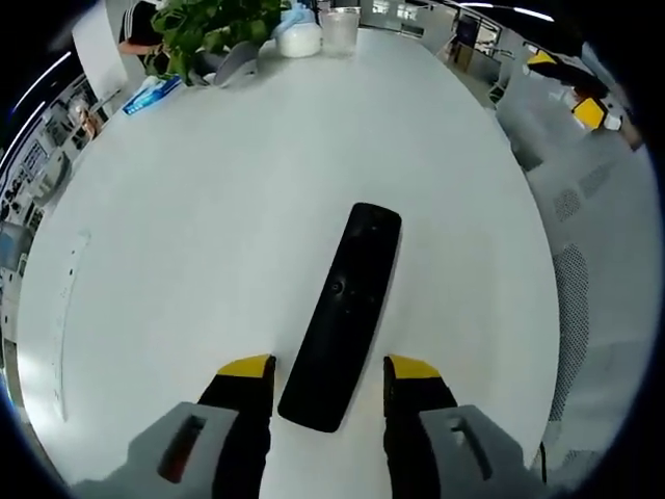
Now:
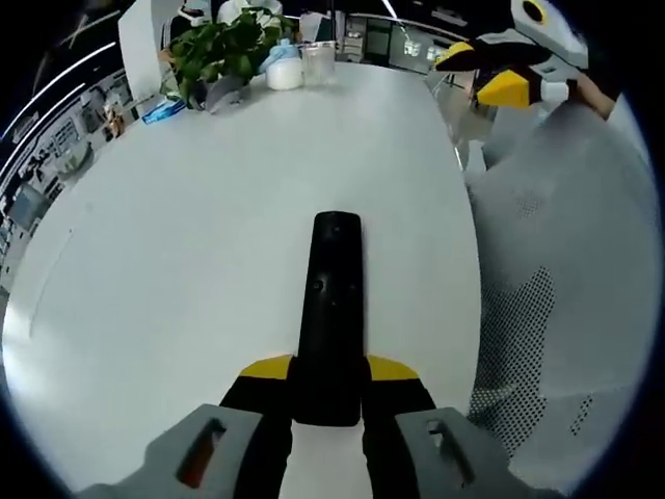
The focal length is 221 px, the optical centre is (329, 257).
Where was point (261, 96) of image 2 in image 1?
[274, 65]
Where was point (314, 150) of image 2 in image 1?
[403, 136]
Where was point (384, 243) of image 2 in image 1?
[505, 245]
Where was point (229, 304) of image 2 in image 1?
[423, 337]
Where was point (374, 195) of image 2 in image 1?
[482, 195]
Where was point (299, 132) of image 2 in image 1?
[370, 111]
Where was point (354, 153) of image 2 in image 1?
[441, 142]
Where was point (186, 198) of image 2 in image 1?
[274, 202]
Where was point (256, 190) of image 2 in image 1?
[378, 190]
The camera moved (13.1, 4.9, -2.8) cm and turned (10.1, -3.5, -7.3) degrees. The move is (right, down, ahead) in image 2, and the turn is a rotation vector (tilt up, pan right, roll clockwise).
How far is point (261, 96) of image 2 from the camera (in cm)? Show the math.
Same point in image 1: (274, 65)
Lens distortion: too large to triangulate
Depth: about 42.9 cm
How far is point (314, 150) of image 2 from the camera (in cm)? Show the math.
Same point in image 1: (403, 136)
Lens distortion: too large to triangulate
Depth: about 25.3 cm
